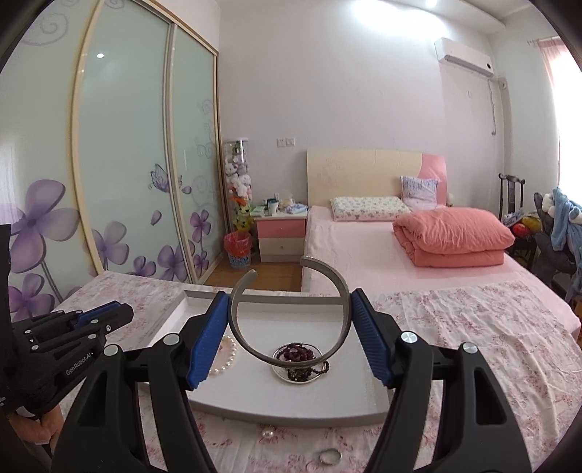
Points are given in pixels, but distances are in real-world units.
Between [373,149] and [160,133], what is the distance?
6.088ft

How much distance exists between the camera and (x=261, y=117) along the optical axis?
2.02 metres

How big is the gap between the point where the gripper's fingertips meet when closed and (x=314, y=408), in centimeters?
17.4

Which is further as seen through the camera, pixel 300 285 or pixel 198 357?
pixel 300 285

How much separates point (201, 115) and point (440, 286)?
219.1 centimetres

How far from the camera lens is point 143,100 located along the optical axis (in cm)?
99.0

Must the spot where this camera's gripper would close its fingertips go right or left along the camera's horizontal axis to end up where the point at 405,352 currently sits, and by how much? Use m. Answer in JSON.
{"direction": "right", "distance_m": 0.040}

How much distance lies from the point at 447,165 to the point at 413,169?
49.9 centimetres

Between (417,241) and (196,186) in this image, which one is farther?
(196,186)

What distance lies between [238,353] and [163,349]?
25.3 centimetres

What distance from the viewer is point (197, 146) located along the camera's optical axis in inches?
68.10

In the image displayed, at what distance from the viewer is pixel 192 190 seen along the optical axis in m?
1.69

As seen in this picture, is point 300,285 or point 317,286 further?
point 300,285

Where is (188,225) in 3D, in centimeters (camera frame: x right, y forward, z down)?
(-80.1, 164.5, -8.3)

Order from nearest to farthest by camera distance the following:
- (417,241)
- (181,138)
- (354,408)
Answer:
(354,408) < (417,241) < (181,138)

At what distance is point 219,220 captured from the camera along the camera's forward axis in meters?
2.23

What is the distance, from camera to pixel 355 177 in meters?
2.06

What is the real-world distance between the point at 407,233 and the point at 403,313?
108.7 cm

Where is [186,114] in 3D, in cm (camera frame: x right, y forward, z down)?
(-84.1, 147.2, -98.3)

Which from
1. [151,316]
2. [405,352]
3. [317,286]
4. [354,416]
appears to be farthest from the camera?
[317,286]

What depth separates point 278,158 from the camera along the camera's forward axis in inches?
84.64

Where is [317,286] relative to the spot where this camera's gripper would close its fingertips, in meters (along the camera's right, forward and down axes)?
(0.117, 0.853, 0.188)

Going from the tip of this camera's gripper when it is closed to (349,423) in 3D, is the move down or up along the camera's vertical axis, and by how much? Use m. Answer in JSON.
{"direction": "down", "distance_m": 0.155}

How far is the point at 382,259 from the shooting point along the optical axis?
1.17 metres

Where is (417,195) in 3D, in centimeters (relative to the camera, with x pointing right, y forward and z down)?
(121.9, 188.3, -39.0)

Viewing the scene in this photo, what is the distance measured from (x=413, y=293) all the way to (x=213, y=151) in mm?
2153

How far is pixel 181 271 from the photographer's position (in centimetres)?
155.7
